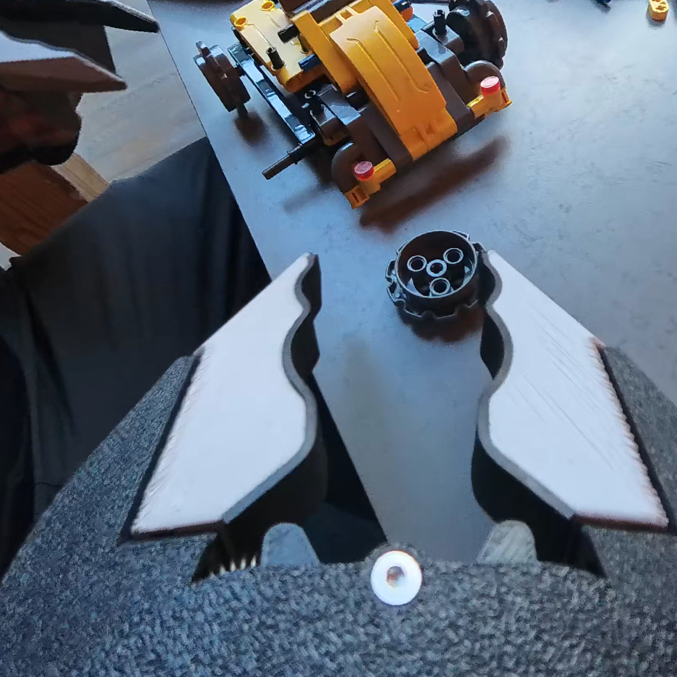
Input: is the camera less than 60 centimeters away from pixel <82, 339>
A: Yes
B: No
Output: A
Input: Which is the more faraway one, pixel <251, 561> or pixel <521, 205>?
A: pixel <251, 561>
B: pixel <521, 205>
Output: B
Input: Estimate the camera's range to pixel <380, 159>.
A: 17.8 centimeters
B: 32.8 centimeters
Output: A
Input: What's the distance from my viewpoint to pixel <232, 395>?
A: 5.8 centimeters
B: 3.9 centimeters
C: 8.7 centimeters
Output: C
Input: How much further from the camera does pixel <128, 366> appear to be than pixel <263, 458>?
A: 25.4 centimeters
B: 39.9 centimeters
C: 16.2 centimeters
D: 62.6 centimeters
Output: A
Input: Please estimate how far pixel <82, 339> lies from pixel <521, 205>.
A: 58.5 centimeters
B: 31.3 centimeters
C: 109.4 centimeters
D: 204.6 centimeters
Output: B
Input: Can you measure pixel <263, 458> to pixel <128, 366>?
A: 13.9 centimeters
B: 121.2 centimeters
C: 58.8 centimeters
D: 28.6 centimeters
Output: D
